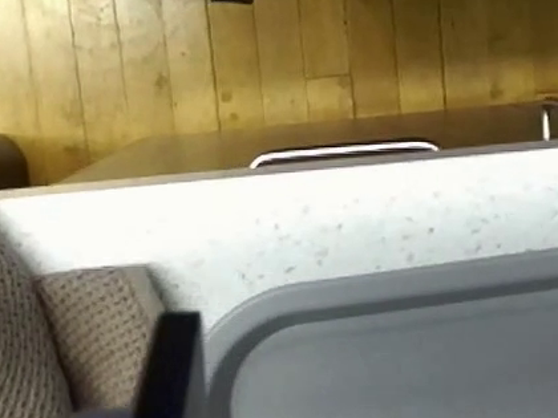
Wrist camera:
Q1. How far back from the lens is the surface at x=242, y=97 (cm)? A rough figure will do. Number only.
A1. 126

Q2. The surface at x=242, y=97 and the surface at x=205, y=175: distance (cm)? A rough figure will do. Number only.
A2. 87

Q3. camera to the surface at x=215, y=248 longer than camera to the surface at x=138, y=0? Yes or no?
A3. no

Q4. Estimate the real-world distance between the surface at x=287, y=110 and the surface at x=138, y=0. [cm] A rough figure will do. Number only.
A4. 24

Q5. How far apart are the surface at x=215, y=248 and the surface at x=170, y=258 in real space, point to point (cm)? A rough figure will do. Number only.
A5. 2

